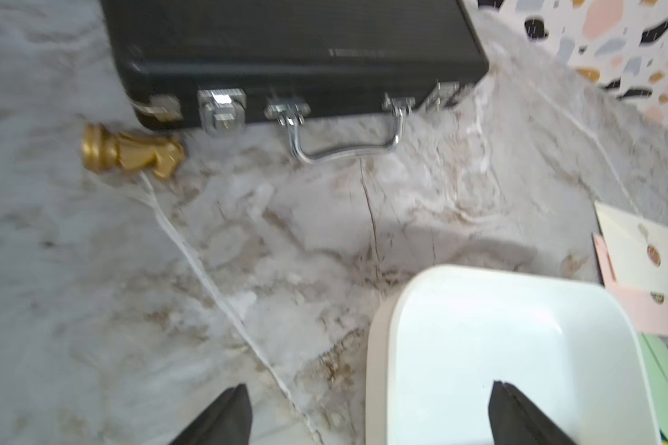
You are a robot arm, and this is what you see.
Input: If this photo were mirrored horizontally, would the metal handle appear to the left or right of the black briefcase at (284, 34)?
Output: Left
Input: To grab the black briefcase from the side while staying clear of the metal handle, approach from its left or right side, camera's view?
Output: Left
